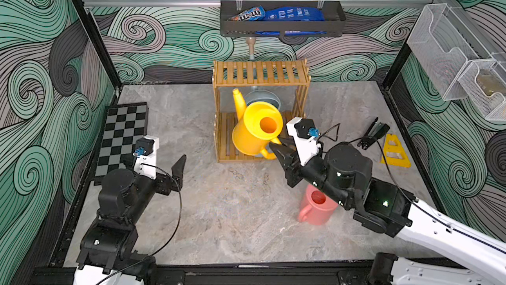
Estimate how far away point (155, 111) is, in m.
1.142
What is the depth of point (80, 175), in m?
1.005
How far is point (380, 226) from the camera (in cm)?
47.3
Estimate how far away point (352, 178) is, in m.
0.475
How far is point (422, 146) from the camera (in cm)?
104.9
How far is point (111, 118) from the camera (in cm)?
107.1
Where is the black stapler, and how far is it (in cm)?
(379, 129), 105.0 cm
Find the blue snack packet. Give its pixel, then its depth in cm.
(315, 13), 94.2 cm
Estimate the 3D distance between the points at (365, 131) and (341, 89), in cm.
22.2
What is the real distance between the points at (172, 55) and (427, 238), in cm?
102.6
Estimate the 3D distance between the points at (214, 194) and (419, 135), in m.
0.790
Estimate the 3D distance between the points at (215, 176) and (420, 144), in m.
0.771
